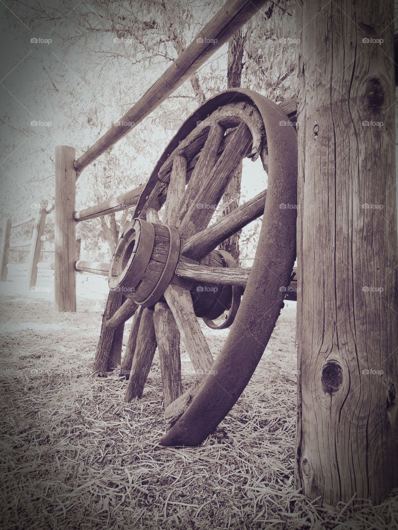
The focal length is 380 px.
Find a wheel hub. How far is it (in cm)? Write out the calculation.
Pixel: (158, 269)
Opposite edges: (117, 245), (229, 307)
Size in pixels = √((229 - 117)² + (307 - 245)²) = 128 px
True size ≈ 29.3 cm
Distance = focal length × true size / size in pixels = 380 × 29.3 / 128 = 87.0 cm
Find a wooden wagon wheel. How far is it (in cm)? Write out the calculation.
Pixel: (191, 253)
Opposite edges: (164, 444), (236, 91)
Size in pixels = √((236 - 164)² + (444 - 91)²) = 360 px
True size ≈ 84.9 cm
Distance = focal length × true size / size in pixels = 380 × 84.9 / 360 = 89.6 cm
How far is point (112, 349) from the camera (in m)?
1.204
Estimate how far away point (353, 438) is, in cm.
57.6
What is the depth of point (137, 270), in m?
0.844
